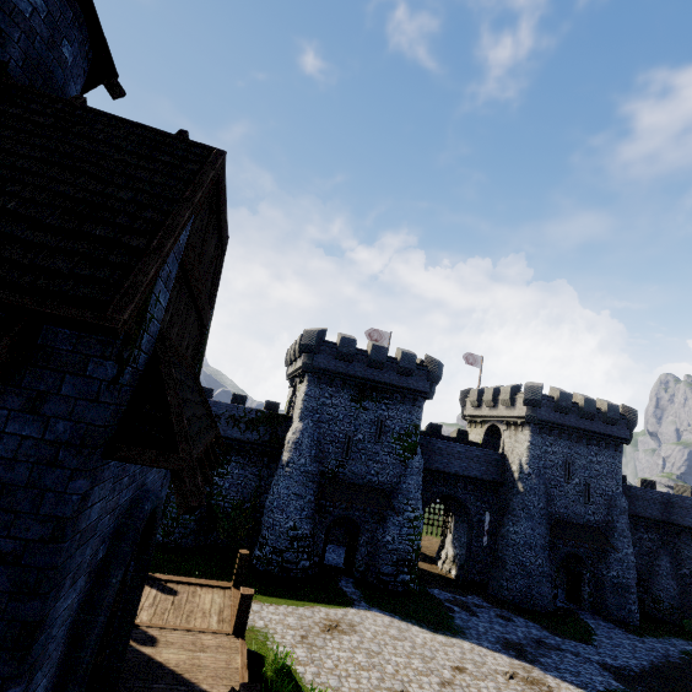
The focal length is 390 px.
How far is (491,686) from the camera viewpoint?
1798 cm

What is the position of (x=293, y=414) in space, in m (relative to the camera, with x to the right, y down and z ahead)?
(-4.31, 5.48, 31.81)

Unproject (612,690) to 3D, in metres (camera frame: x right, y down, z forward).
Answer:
(12.99, 16.80, 20.08)

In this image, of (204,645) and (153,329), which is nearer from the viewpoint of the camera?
(153,329)

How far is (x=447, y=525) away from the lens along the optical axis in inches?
1479

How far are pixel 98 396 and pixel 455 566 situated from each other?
39.4 metres

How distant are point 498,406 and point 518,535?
1120cm

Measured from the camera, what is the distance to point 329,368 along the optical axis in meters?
29.9

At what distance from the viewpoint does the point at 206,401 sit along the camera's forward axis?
8.85 meters

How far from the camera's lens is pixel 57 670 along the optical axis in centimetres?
393

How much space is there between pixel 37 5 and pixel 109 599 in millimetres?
8634

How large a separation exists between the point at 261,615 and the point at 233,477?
1189 cm

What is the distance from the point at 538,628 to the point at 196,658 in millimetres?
26876

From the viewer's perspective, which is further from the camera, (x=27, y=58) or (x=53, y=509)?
(x=27, y=58)

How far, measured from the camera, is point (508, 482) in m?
35.5

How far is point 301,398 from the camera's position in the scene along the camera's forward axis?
30.1 meters

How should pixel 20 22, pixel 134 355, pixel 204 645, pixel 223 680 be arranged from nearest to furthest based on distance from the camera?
pixel 134 355 → pixel 20 22 → pixel 223 680 → pixel 204 645

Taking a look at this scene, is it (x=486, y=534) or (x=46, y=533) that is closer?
(x=46, y=533)

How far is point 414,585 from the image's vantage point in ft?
94.3

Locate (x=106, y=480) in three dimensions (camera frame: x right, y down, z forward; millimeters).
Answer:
(-2367, 1316, 3797)

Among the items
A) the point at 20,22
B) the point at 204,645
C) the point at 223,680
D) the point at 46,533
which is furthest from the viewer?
the point at 204,645

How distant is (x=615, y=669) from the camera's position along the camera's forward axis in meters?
23.3

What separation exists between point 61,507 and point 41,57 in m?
7.27
